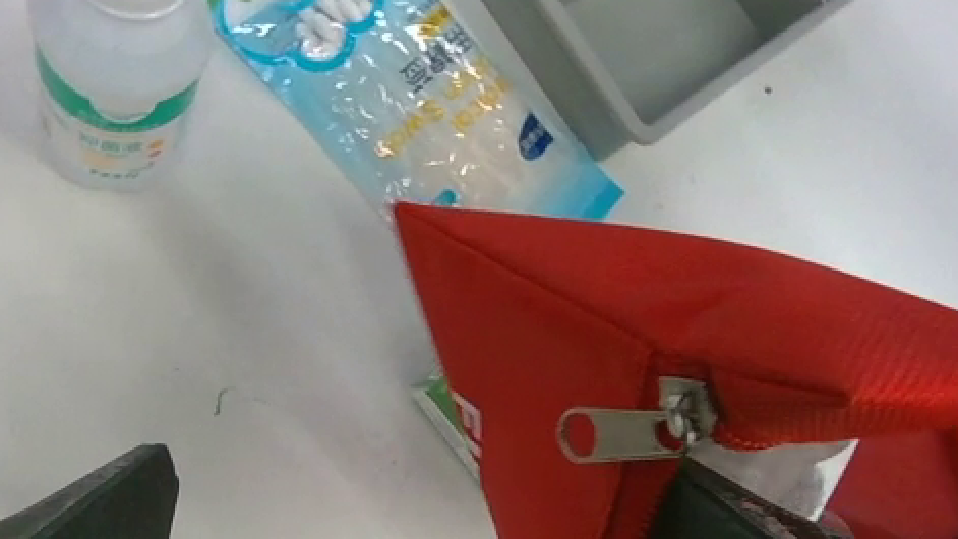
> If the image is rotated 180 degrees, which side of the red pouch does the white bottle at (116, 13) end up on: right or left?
right
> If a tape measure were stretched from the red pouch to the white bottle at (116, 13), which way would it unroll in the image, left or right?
left
